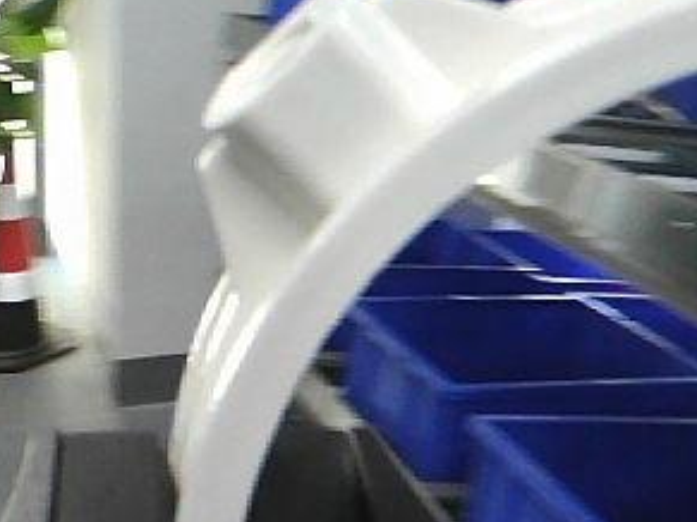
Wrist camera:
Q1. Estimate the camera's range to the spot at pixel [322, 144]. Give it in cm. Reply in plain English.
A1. From the lens, the spot at pixel [322, 144] is about 9.3cm away.

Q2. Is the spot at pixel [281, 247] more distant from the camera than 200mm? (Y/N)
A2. N

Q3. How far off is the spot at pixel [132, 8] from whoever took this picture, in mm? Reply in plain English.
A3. The spot at pixel [132, 8] lies at roughly 2398mm from the camera.

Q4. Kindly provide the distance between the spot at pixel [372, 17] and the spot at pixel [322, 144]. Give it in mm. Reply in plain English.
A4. Measured in 3D, the distance from the spot at pixel [372, 17] to the spot at pixel [322, 144] is 11mm.

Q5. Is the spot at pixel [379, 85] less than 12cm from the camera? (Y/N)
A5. Y

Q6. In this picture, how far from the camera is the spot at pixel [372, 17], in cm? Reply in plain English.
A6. The estimated depth of the spot at pixel [372, 17] from the camera is 9.5cm.

